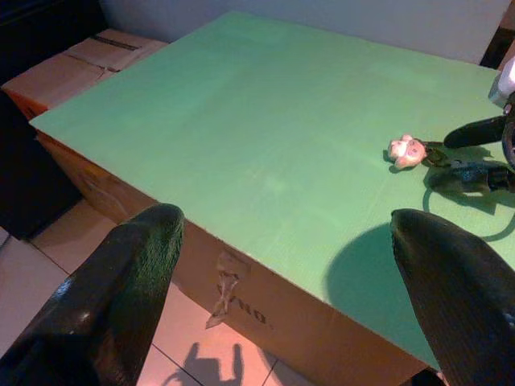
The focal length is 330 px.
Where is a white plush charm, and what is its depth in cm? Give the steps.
Position in the image: (406, 152)
Endpoints: (392, 158), (422, 143)
Span in pixels = sqrt((422 - 392)**2 + (158 - 143)**2) = 34 px
Real span ~ 3.5 cm
Depth = focal length * real span / span in pixels = 330 * 3.5 / 34 = 34.0 cm
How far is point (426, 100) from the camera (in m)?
0.45
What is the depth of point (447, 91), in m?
0.46
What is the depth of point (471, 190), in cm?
32.9
